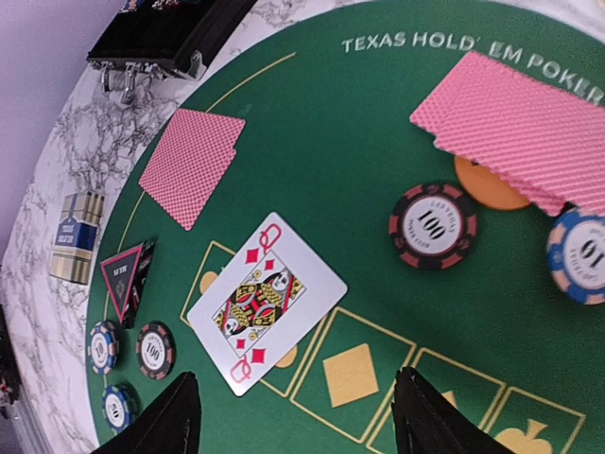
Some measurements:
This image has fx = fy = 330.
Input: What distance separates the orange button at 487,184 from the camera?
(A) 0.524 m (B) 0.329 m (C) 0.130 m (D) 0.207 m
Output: (C)
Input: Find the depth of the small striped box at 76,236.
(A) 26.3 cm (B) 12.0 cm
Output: (A)
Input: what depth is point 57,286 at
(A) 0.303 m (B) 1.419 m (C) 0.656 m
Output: (A)
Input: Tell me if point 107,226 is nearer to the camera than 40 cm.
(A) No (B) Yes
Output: (B)
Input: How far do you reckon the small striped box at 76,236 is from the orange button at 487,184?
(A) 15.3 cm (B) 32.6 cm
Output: (B)
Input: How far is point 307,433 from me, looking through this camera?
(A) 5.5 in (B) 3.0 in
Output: (A)
